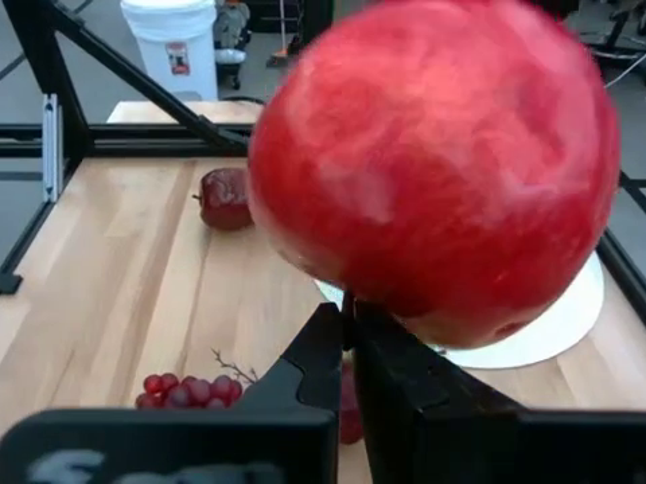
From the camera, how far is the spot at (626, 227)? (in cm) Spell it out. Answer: one hundred eighty-seven centimetres
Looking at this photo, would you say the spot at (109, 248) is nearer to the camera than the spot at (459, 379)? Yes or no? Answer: no
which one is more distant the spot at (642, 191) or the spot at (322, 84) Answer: the spot at (642, 191)
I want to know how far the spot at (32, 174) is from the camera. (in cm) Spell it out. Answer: one hundred ninety-seven centimetres
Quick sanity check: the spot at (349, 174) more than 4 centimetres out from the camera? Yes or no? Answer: yes
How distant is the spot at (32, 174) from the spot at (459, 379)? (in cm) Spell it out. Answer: two hundred thirty-eight centimetres
